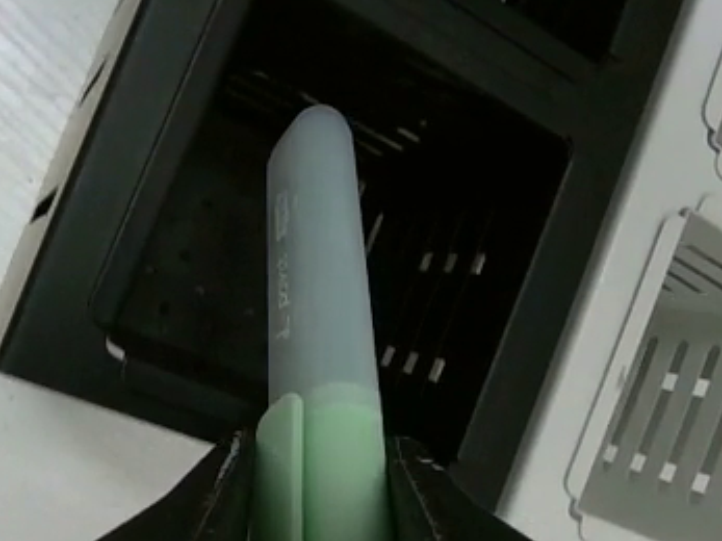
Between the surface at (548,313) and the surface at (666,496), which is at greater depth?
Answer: It's the surface at (666,496).
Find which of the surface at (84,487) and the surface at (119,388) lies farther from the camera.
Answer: The surface at (84,487), I'd say.
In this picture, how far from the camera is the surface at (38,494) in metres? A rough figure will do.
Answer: Somewhere near 0.25 m.
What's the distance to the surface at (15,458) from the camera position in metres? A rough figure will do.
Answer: Somewhere near 0.25 m.
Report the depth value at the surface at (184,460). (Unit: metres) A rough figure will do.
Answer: The surface at (184,460) sits about 0.12 m away.
